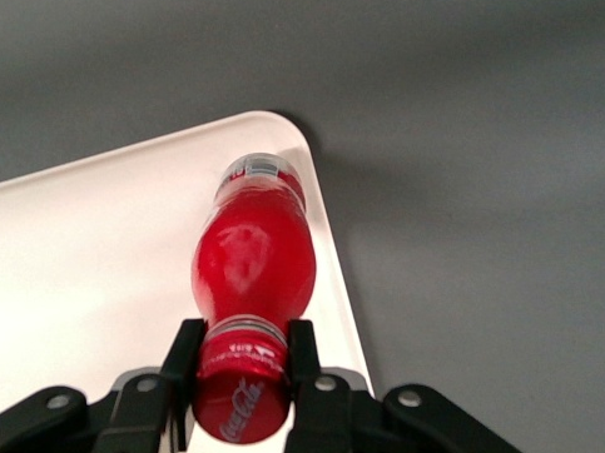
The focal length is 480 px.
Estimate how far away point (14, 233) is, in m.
0.35
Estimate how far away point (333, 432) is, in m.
0.09
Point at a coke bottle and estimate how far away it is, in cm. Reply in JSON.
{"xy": [253, 275], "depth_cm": 16.0}
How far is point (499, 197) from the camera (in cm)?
30.9
